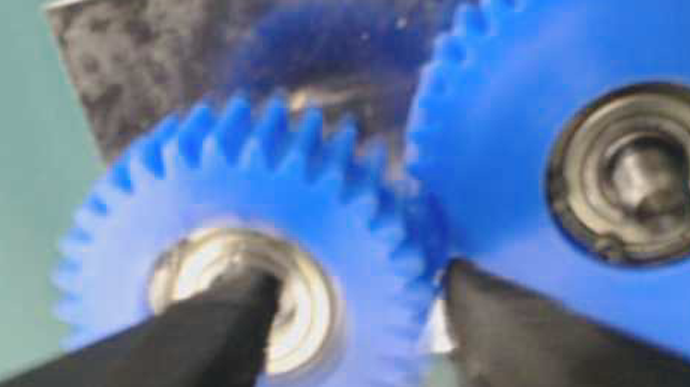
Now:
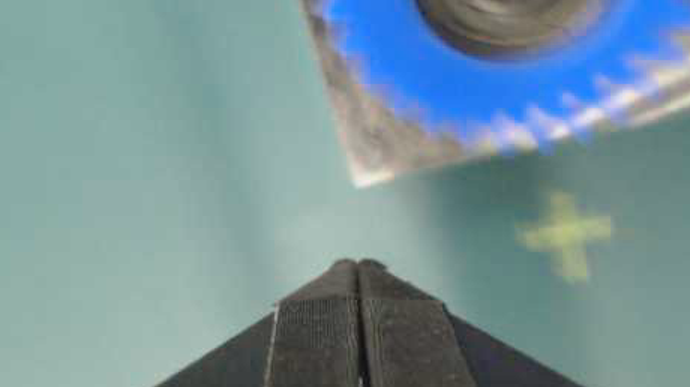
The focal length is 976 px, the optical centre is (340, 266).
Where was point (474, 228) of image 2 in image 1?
out of view
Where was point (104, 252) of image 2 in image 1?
out of view
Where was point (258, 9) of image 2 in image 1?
hidden
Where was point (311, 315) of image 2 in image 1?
on the gripper
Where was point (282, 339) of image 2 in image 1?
on the gripper
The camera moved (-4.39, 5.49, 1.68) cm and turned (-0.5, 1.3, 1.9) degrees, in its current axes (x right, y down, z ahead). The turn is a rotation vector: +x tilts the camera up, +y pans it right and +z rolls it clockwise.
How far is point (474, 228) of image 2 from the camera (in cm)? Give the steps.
Same point in image 1: out of view, so can't triangulate
Estimated depth: about 26.0 cm
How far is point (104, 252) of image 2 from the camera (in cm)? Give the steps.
Same point in image 1: out of view, so can't triangulate
Estimated depth: about 27.5 cm
